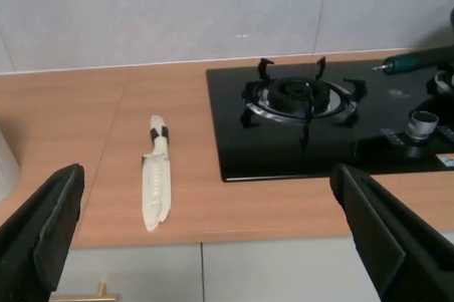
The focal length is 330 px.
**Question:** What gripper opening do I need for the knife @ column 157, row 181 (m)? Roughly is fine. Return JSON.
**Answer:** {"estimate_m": 0.04}

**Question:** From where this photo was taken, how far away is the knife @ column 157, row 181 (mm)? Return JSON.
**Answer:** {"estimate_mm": 439}

